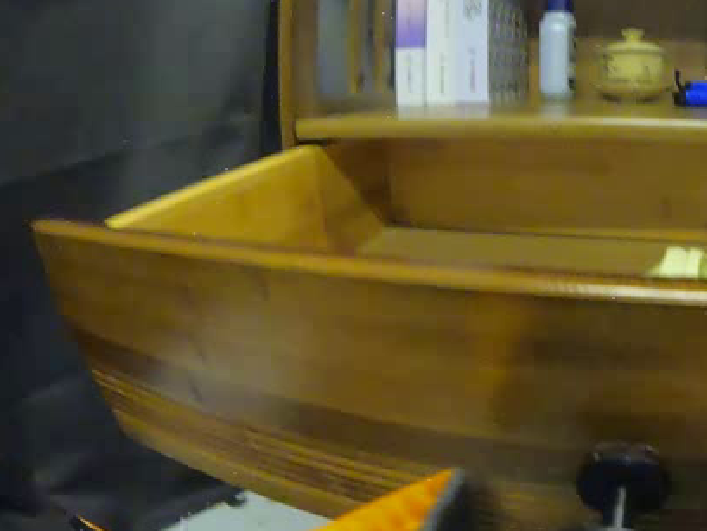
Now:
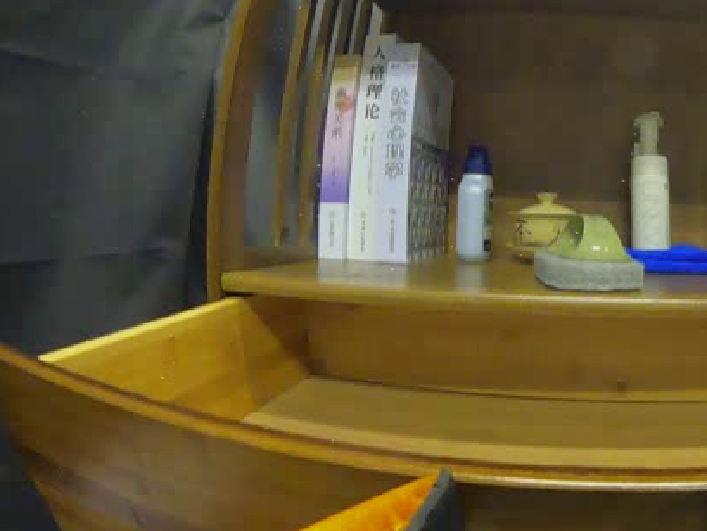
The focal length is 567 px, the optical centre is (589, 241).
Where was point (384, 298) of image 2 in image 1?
[467, 129]
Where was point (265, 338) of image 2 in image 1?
[343, 187]
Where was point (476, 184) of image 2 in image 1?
[558, 22]
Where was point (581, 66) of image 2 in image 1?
out of view
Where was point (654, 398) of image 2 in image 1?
out of view
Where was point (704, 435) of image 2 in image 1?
out of view
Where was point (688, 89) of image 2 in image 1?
out of view
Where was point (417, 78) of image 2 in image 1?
out of view
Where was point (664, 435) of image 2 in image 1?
out of view
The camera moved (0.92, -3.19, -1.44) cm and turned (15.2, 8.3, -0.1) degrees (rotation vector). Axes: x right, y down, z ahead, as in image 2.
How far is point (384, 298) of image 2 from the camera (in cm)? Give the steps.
In image 1: (467, 129)
Lens distortion: too large to triangulate
Estimated depth ≈ 36.5 cm
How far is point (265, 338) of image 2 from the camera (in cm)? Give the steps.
In image 1: (343, 187)
Lens distortion: too large to triangulate
Estimated depth ≈ 38.9 cm
